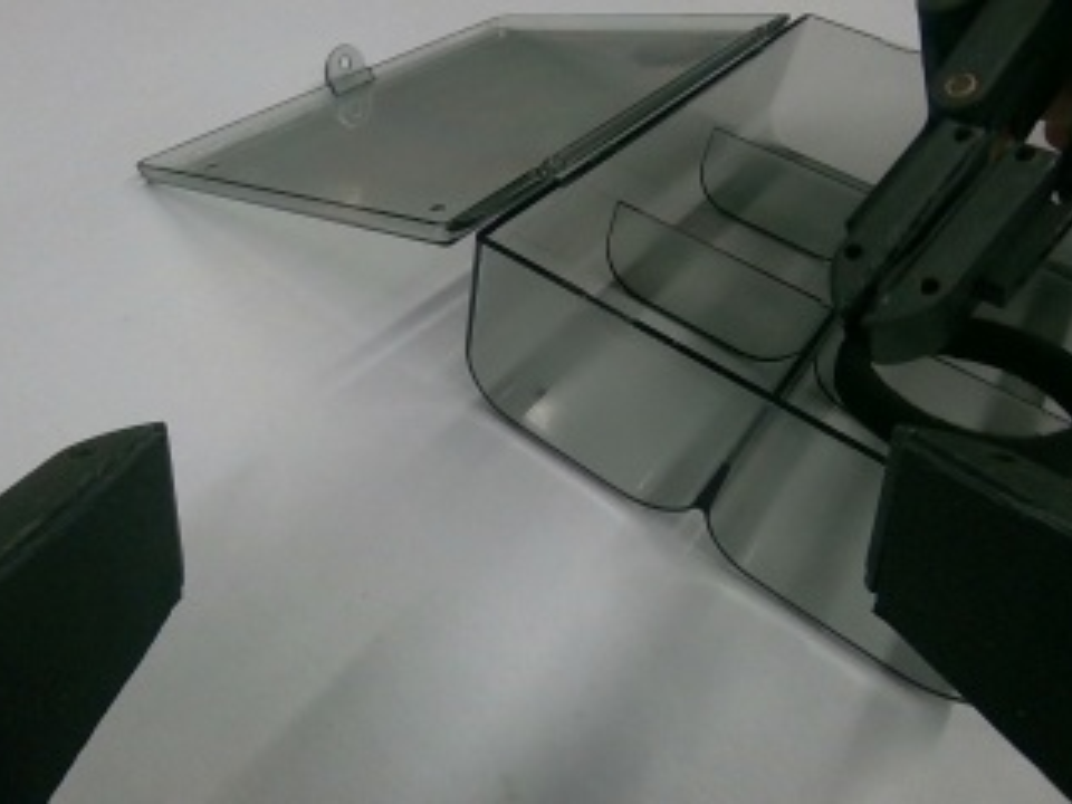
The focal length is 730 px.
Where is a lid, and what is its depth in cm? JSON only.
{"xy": [326, 169], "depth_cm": 22.8}
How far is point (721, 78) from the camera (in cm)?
20.7
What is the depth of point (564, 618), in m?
0.142
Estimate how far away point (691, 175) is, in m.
0.229
